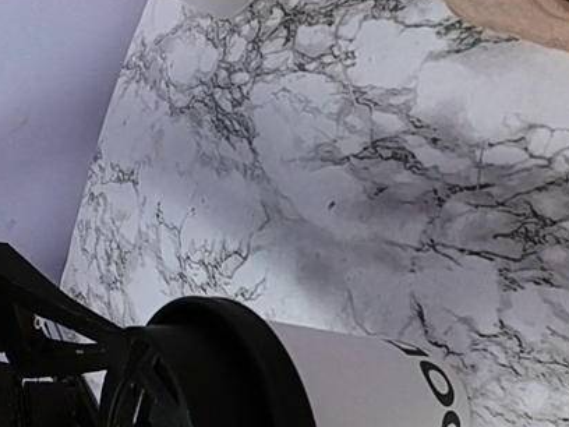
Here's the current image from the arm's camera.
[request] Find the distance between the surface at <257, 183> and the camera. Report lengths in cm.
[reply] around 30.5 cm
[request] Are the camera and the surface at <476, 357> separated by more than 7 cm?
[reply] yep
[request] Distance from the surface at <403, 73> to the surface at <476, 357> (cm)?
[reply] around 14.2 cm
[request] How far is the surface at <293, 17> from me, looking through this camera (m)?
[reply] around 0.317 m
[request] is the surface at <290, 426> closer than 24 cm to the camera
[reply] yep
